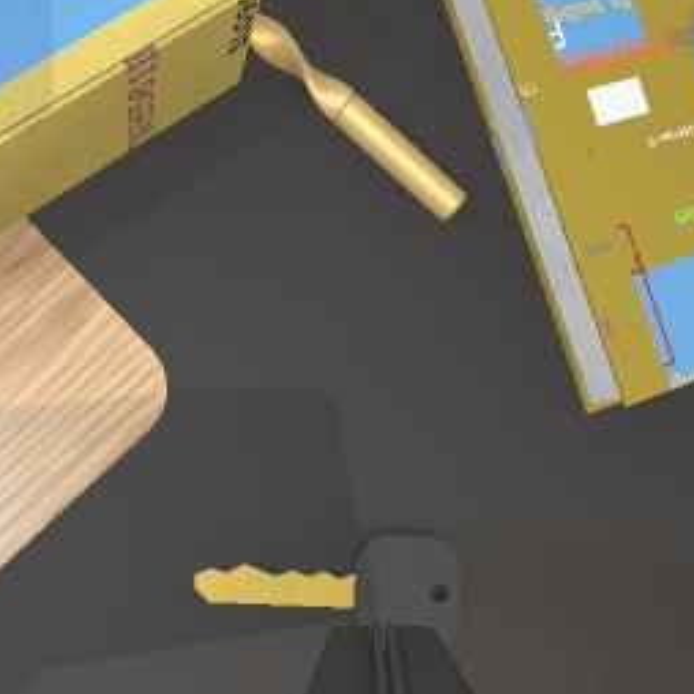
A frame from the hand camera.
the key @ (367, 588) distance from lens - 15.4 cm
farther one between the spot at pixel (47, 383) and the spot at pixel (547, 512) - The spot at pixel (547, 512)
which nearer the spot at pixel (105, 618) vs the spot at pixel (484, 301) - The spot at pixel (105, 618)
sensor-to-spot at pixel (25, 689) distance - 13.5 cm
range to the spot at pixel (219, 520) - 15.2 cm
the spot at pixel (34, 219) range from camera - 15.4 cm
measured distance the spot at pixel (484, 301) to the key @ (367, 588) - 7.0 cm
